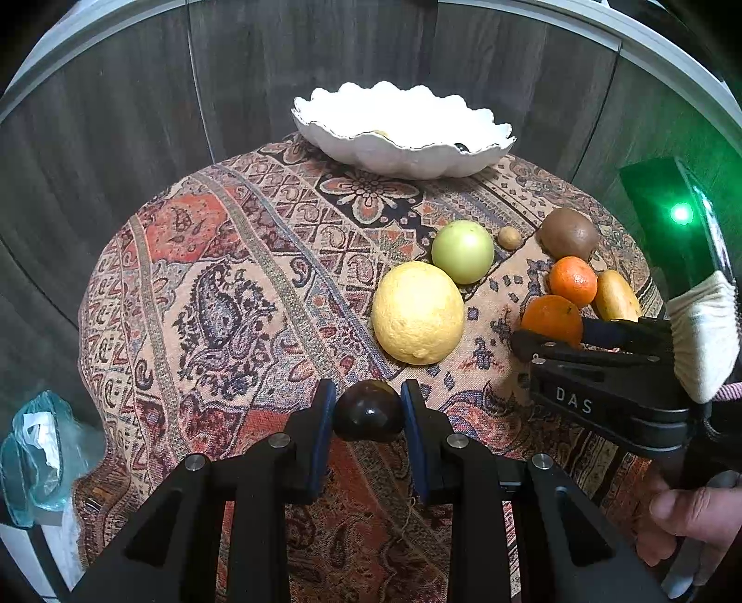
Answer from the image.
Between the yellow fruit located at (418,304) and the white scalloped bowl, what's closest to the camera?
Answer:
The yellow fruit
How wide does the hand have to open to take the yellow fruit located at (418,304)?
Answer:
50 mm
Along the viewing direction, how far away is the patterned cloth?
Answer:
193 mm
